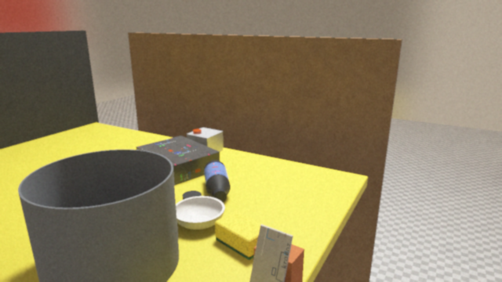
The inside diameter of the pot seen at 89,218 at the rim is 21.5 cm.
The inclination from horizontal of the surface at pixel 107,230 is 90 degrees.
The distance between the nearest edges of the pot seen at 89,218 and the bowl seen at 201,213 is 2.1 cm.
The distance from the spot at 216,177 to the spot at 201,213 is 9.2 cm.
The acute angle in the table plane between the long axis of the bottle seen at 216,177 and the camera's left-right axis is 80 degrees.
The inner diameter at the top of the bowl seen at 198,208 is 9.7 cm.
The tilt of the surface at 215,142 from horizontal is 90 degrees.
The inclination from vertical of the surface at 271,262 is 19 degrees.
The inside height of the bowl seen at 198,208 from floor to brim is 3.0 cm.
